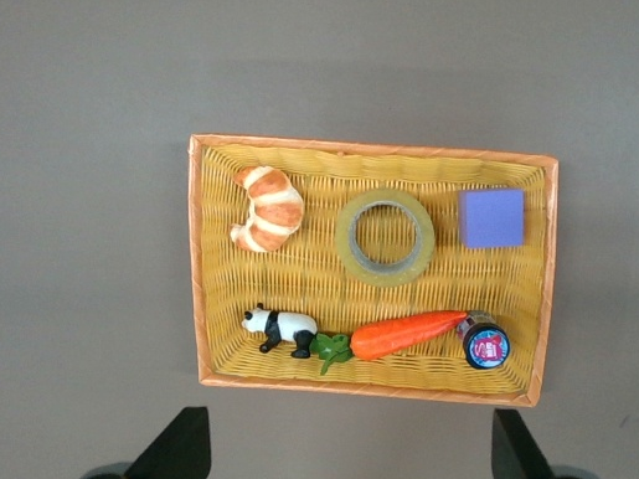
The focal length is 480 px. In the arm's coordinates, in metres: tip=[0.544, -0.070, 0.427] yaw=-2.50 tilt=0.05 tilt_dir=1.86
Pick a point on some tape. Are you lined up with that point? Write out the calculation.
Tape: at (379, 274)
Spot straight below the gripper: (378, 260)
Gap right in the picture ≈ 0.001 m
Gap up in the picture ≈ -0.010 m
Picture right, in the arm's axes = (cos(yaw), sin(yaw)) = (cos(-2.50), sin(-2.50)) = (-0.801, -0.598)
Picture up, in the arm's axes = (-sin(yaw), cos(yaw)) = (0.598, -0.801)
Move = gap right * picture right + gap up * picture up = 0.001 * (-0.801, -0.598) + (-0.010) * (0.598, -0.801) = (-0.007, 0.007) m
Goal = tip + move = (0.544, -0.070) + (-0.007, 0.007) = (0.537, -0.063) m
Length of the move = sqrt((-0.007)^2 + 0.007^2) = 0.010 m
Lined up (within 0.02 m)? 0.010 < 0.02, so yes
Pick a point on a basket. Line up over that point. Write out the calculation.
Basket: at (300, 278)
Spot straight below the gripper: (378, 260)
Gap right in the picture ≈ -0.096 m
Gap up in the picture ≈ -0.021 m
Picture right, in the arm's axes = (cos(yaw), sin(yaw)) = (cos(-2.50), sin(-2.50)) = (-0.801, -0.598)
Picture up, in the arm's axes = (-sin(yaw), cos(yaw)) = (0.598, -0.801)
Move = gap right * picture right + gap up * picture up = -0.096 * (-0.801, -0.598) + (-0.021) * (0.598, -0.801) = (0.064, 0.074) m
Goal = tip + move = (0.544, -0.070) + (0.064, 0.074) = (0.608, 0.004) m
Length of the move = sqrt(0.064^2 + 0.074^2) = 0.098 m
Lined up to begin with (within 0.02 m)? 0.098 >= 0.02, so no
